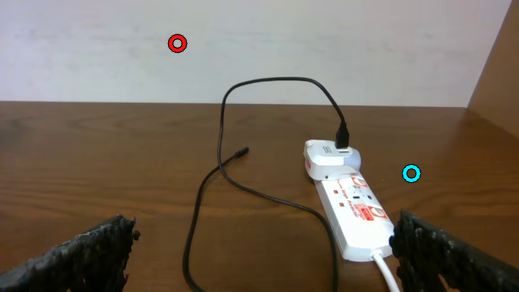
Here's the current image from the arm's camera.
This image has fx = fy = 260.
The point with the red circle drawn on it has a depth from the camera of 0.537 metres.
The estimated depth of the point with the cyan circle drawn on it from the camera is 0.403 metres.
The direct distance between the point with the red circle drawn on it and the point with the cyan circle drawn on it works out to 0.491 metres.
